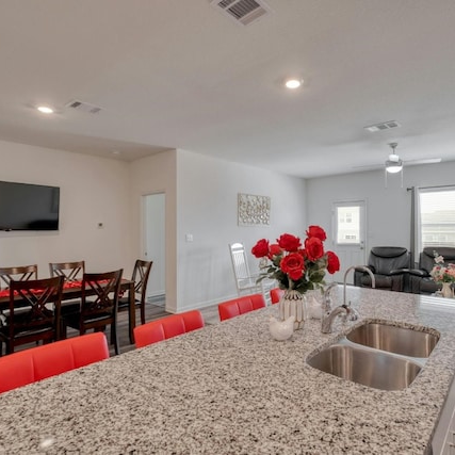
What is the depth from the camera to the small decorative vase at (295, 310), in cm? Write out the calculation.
Edge pixels: (294, 290), (294, 330)
Physical span parallel to the image plane ≈ 18.7 cm
Apparent span = 330 - 290 = 40 px
Focal length ≈ 310 px
Depth = focal length * physical span / apparent span = 310 * 18.7 / 40 = 144.9 cm
